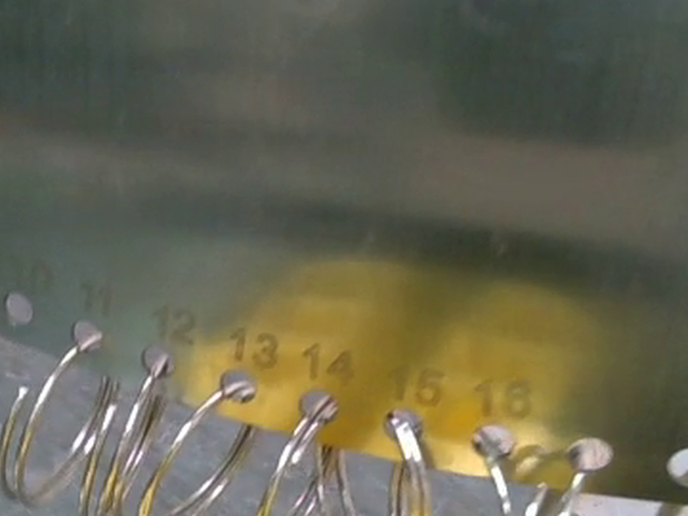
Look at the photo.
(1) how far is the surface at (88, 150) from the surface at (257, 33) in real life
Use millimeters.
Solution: My estimate is 23 mm.
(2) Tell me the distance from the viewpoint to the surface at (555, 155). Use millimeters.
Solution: 73 mm.
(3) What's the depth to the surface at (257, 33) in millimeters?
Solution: It's about 74 mm away.
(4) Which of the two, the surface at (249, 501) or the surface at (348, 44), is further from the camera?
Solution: The surface at (249, 501), by depth.
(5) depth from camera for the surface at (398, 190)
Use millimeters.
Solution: 77 mm, roughly.
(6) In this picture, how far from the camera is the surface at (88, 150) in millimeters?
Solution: 81 mm from the camera.
